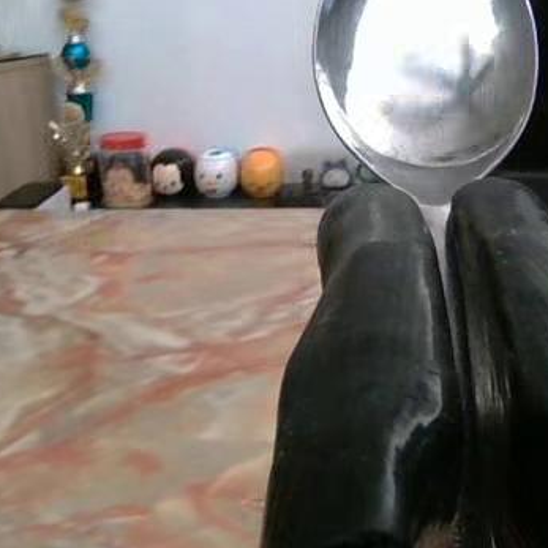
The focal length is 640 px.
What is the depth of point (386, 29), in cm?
11.3
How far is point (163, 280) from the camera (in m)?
0.647
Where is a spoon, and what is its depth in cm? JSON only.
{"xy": [425, 41], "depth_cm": 11.3}
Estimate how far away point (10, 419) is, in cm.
42.2
